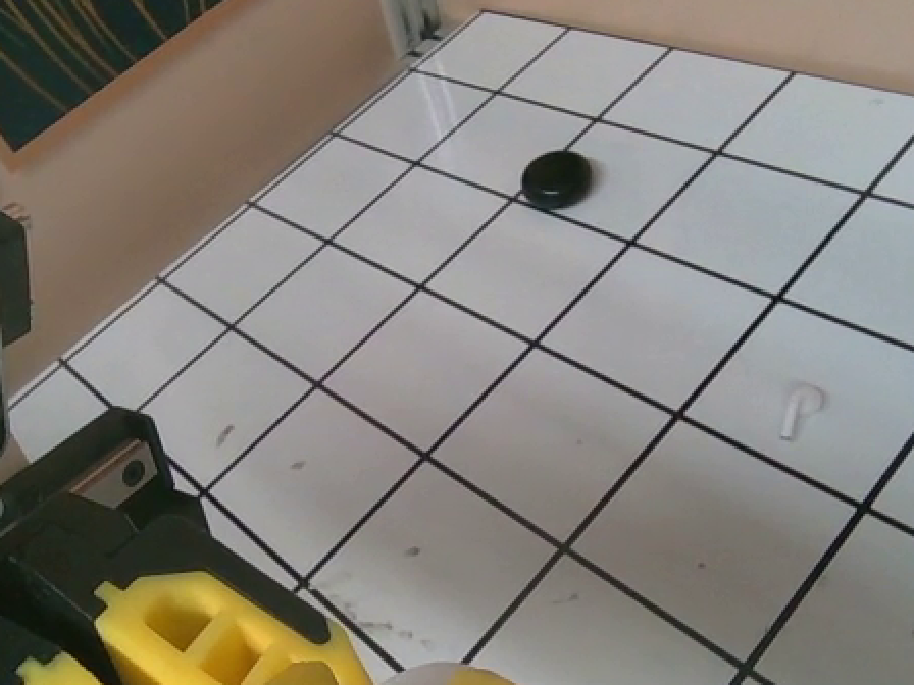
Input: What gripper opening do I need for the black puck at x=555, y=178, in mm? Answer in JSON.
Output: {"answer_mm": 46}
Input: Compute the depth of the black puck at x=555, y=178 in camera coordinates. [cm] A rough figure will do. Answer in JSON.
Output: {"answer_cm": 56}
